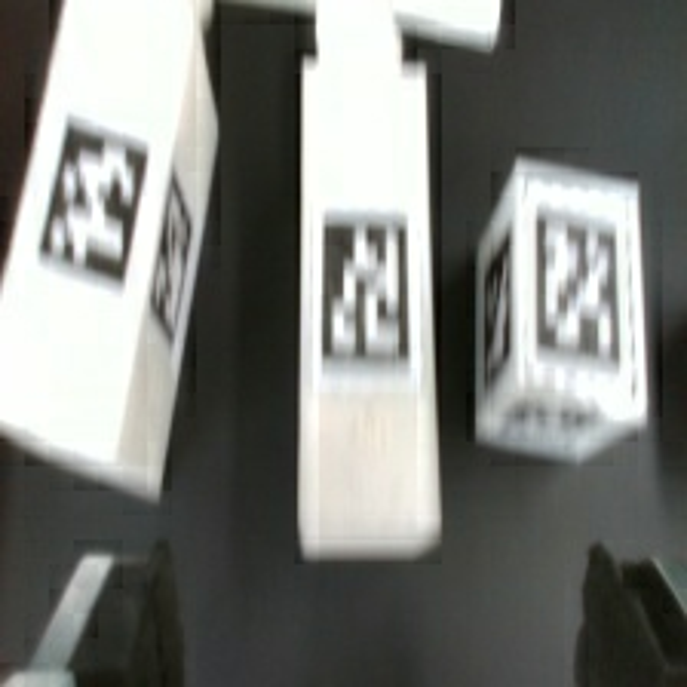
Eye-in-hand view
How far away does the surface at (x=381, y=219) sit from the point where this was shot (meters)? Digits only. 0.113
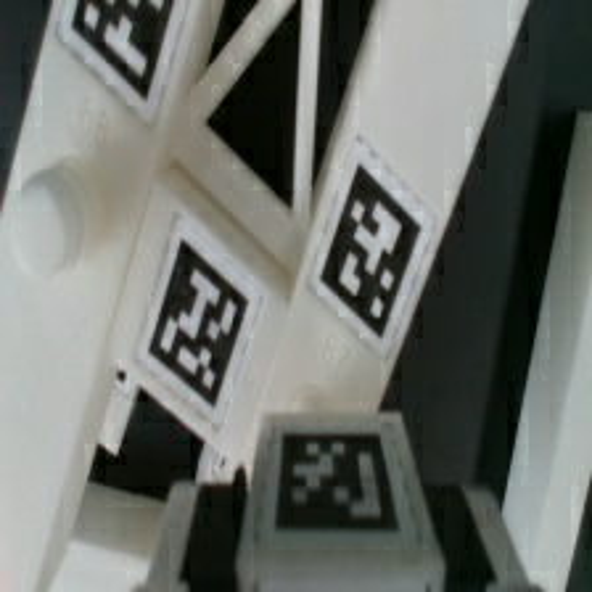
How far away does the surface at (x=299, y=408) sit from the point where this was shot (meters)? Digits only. 0.120
